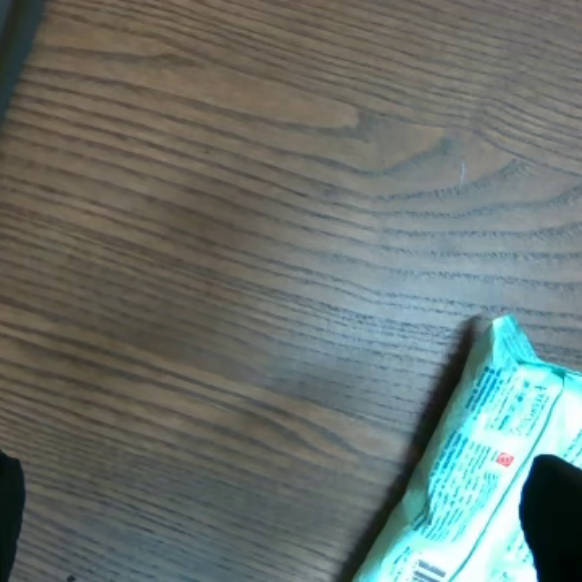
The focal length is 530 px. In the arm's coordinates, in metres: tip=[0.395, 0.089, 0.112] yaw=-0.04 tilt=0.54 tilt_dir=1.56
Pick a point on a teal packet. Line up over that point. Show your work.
Teal packet: pixel (529, 411)
Spot straight below the gripper: (268, 399)
Offset right in the image ≈ 0.091 m
Offset up in the image ≈ 0.001 m
Image right, in the arm's axes = (cos(yaw), sin(yaw)) = (cos(-0.04), sin(-0.04)) = (0.999, -0.040)
Image up, in the arm's axes = (-sin(yaw), cos(yaw)) = (0.040, 0.999)
Move = offset right × image right + offset up × image up = 0.091 × (0.999, -0.040) + 0.001 × (0.040, 0.999) = (0.091, -0.003) m
New position = tip + move = (0.395, 0.089) + (0.091, -0.003) = (0.486, 0.086) m
Distance to move = √(0.091² + (-0.003)²) = 0.091 m
Lined up before the move (within 0.02 m)? 0.091 ≥ 0.02, so no
